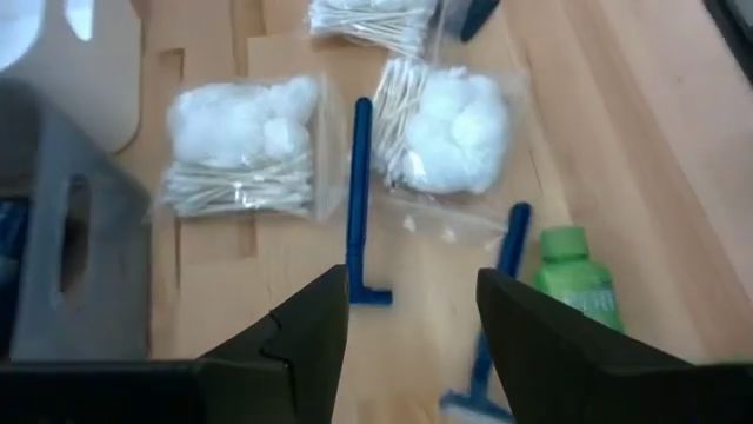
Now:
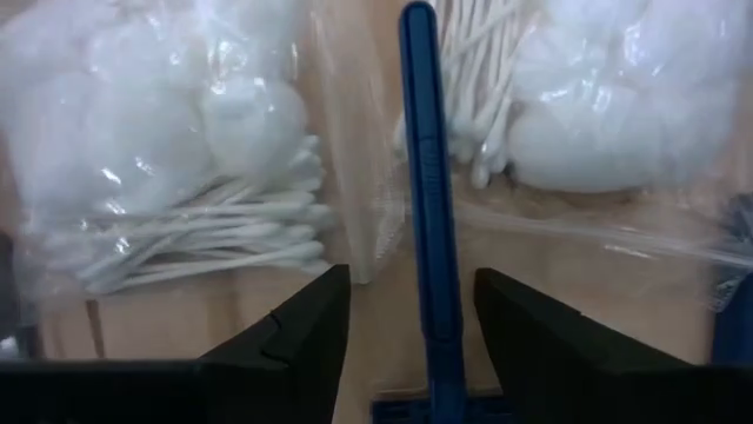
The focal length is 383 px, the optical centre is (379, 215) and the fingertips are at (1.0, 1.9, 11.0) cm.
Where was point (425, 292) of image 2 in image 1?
[348, 223]
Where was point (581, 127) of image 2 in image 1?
[432, 161]
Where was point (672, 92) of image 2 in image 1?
[472, 148]
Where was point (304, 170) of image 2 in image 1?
[302, 165]
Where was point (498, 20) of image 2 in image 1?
[403, 109]
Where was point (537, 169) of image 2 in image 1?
[413, 179]
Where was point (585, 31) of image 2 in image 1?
[437, 118]
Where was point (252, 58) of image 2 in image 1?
[289, 112]
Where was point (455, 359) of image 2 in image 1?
[359, 255]
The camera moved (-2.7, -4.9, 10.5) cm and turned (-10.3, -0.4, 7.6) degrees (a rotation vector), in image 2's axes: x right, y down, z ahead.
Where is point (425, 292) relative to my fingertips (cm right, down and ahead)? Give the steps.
In image 1: (348, 223)
Lens distortion: small
Without the rotation = (348, 223) rotated by (10.3, 0.4, -7.6) degrees = (347, 158)
Parallax in y = 158 - 292 = -134 px
Pixels from centre = 158 - 215 = -57 px
Depth = (focal length * move down - pixels from centre * move ahead) / parallax = (383 * (-4.9) - (-57) * 10.5) / (-134) = (-1876.7 - (-598.5)) / (-134) = -1278.2 / (-134) = 9.5 cm
Right of the camera = (x - centre x) * depth / focal length = (425 - 379) * 9.5 / 383 = 1.1 cm
Down from the camera = (y - centre y) * depth / focal length = (292 - 215) * 9.5 / 383 = 1.9 cm
Offset = (right, down, depth) - fingertips = (1.1, 1.9, 9.5) - (1.0, 1.9, 11.0) = (0.1, 0.0, -1.5) cm
Is that point where the fingertips would close? yes
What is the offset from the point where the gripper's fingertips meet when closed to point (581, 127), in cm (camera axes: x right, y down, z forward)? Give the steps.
In image 1: (432, 161)
Lens distortion: small
Without the rotation = (432, 161) rotated by (10.3, 0.4, -7.6) degrees = (424, 81)
Parallax in x = 424 - 581 = -157 px
Pixels from centre = 424 - 379 = 45 px
Depth = (focal length * move right - pixels from centre * move ahead) / parallax = (383 * (-2.7) - 45 * 10.5) / (-157) = (-1034.1 - 472.5) / (-157) = -1506.6 / (-157) = 9.6 cm
Right of the camera = (x - centre x) * depth / focal length = (581 - 379) * 9.6 / 383 = 5.1 cm
Down from the camera = (y - centre y) * depth / focal length = (127 - 215) * 9.6 / 383 = -2.2 cm
Offset = (right, down, depth) - fingertips = (5.1, -2.2, 9.6) - (1.0, 1.9, 11.0) = (4.1, -4.1, -1.4) cm
Is that point where the fingertips would close? no
